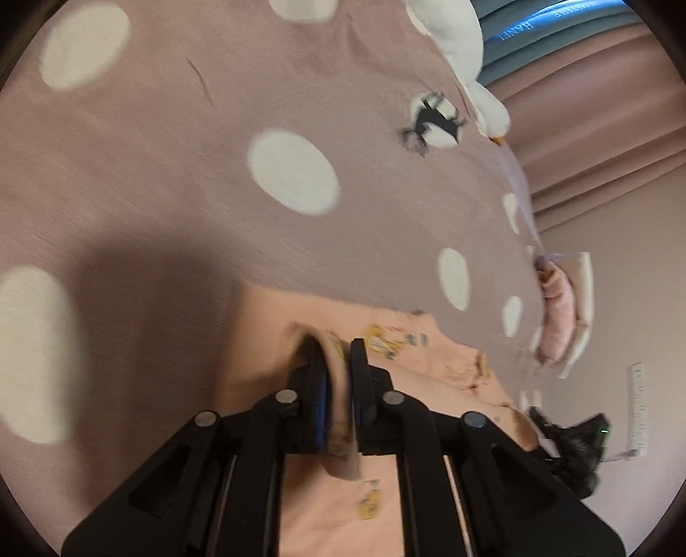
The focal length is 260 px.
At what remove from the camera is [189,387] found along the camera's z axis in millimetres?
89

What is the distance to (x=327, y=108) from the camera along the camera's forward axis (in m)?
0.186

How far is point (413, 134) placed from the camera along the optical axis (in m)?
0.232

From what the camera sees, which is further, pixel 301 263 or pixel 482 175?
pixel 482 175

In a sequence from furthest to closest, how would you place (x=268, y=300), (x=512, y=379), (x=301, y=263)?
(x=512, y=379) → (x=301, y=263) → (x=268, y=300)

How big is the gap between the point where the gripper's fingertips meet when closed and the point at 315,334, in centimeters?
2.1

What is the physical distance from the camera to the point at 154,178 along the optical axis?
98 millimetres

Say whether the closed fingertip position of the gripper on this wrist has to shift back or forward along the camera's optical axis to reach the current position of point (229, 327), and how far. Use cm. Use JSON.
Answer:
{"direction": "back", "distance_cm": 2.2}

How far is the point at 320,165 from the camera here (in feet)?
0.580

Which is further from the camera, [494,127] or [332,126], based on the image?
[494,127]

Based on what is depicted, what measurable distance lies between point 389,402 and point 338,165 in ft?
0.560

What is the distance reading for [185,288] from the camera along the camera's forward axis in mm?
100

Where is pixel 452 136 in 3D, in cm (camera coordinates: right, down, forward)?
(12.3, -16.1, 24.5)

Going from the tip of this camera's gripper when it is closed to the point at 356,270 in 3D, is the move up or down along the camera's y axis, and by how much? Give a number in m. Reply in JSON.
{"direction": "up", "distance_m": 0.041}

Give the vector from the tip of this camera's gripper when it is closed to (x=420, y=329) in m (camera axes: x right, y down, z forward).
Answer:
(0.059, 0.003, 0.062)

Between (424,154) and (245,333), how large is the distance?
24.0 centimetres

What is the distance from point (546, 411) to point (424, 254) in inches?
28.69

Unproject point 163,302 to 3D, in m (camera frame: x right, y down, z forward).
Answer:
(-0.075, 0.009, 0.091)

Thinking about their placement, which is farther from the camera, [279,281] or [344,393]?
[279,281]

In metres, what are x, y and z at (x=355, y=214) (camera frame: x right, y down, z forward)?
(0.009, -0.048, 0.189)

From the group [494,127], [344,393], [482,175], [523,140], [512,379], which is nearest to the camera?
[344,393]

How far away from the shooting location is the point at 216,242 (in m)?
0.115

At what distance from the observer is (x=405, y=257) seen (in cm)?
21.9

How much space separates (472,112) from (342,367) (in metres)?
0.370

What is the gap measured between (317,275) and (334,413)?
0.085 m

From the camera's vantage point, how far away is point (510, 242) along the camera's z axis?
33.7 centimetres

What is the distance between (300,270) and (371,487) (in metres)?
0.139
